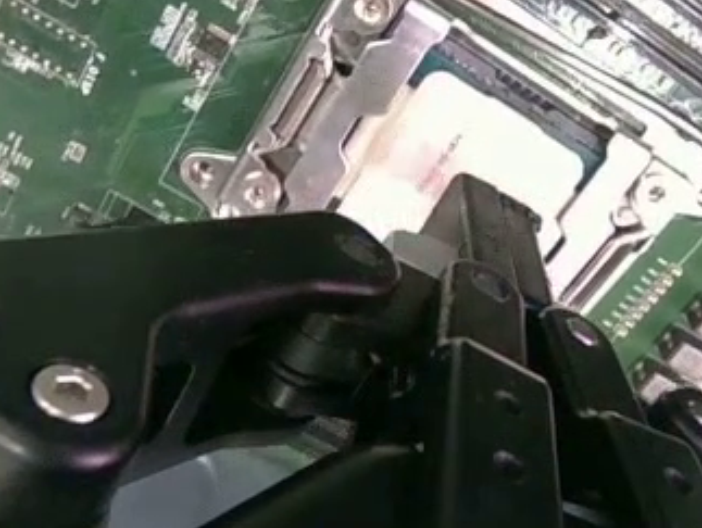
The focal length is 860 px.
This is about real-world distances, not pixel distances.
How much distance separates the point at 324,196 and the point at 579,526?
0.346ft

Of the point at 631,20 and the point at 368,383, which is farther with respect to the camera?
the point at 631,20

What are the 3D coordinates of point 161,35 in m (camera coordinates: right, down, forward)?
(-0.038, -0.046, 0.179)

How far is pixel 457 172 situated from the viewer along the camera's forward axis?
177mm

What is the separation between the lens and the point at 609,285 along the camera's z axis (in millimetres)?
189

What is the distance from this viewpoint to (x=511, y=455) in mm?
86

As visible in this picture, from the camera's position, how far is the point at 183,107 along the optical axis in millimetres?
185

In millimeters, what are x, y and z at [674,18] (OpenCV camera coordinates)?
(63, -48, 163)

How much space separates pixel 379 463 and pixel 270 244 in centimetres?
3.2

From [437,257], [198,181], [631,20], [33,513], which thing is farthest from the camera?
[198,181]

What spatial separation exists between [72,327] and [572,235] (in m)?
0.125

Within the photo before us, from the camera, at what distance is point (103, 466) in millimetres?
72

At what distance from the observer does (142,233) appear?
98 millimetres

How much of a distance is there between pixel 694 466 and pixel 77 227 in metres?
0.150

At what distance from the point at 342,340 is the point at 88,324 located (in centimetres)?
3.7

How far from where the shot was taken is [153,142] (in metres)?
0.190

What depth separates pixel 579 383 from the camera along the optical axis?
0.113m

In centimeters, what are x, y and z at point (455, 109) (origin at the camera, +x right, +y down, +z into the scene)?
(2.1, -3.1, 17.1)

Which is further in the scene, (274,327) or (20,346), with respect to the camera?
(274,327)

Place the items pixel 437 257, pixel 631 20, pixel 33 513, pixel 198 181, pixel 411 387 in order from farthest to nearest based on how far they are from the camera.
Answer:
pixel 198 181 → pixel 631 20 → pixel 437 257 → pixel 411 387 → pixel 33 513

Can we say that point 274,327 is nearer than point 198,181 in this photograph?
Yes

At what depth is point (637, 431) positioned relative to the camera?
0.101 metres

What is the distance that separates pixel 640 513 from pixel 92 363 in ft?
0.184
